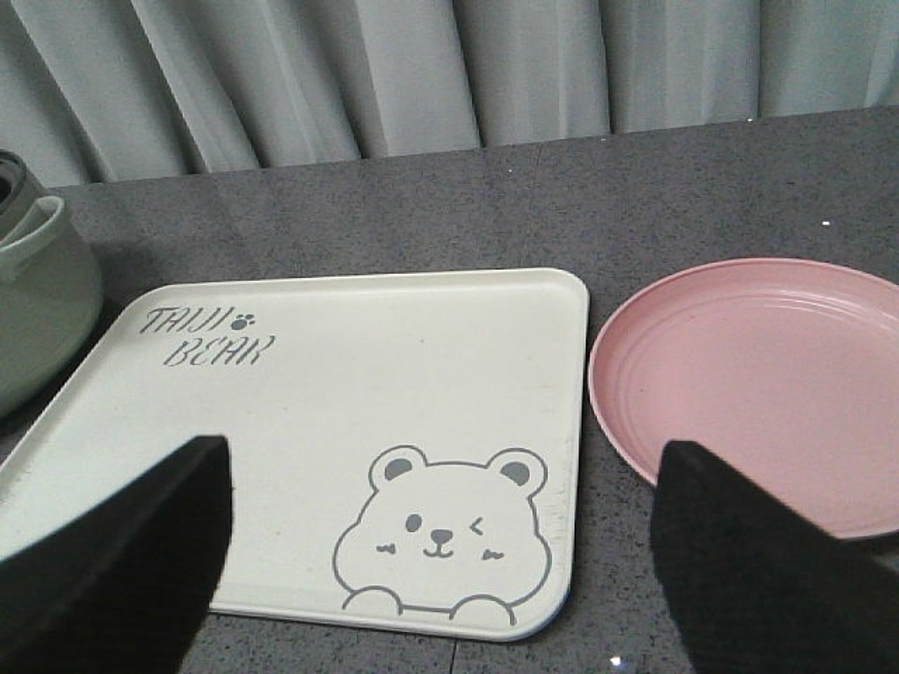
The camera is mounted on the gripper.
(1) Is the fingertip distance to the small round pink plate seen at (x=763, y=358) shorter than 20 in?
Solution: Yes.
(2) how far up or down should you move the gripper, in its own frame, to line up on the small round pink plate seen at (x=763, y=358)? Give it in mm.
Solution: Down by 101 mm.
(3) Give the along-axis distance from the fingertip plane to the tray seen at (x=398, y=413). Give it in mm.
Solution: 289 mm.
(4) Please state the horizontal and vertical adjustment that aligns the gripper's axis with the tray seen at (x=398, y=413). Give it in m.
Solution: Left by 0.029 m, down by 0.146 m.
